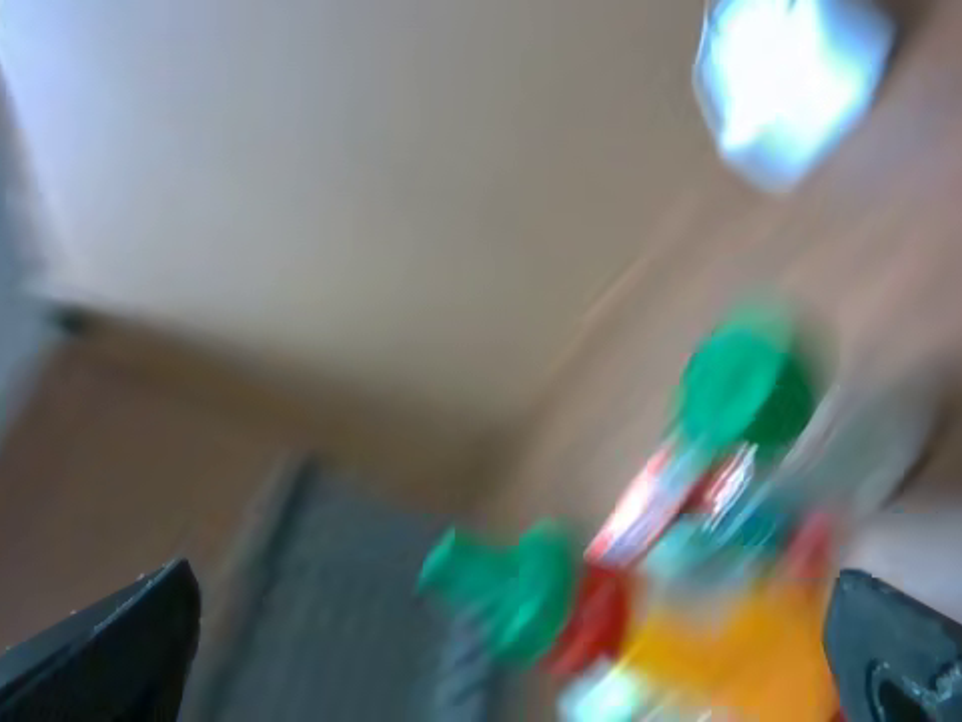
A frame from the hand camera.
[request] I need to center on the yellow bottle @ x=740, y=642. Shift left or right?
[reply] Right.
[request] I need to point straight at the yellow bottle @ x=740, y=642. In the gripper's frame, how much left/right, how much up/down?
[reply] 2.9 in right, then 3.9 in down.
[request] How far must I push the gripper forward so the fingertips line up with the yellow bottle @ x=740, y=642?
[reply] 3.2 in.
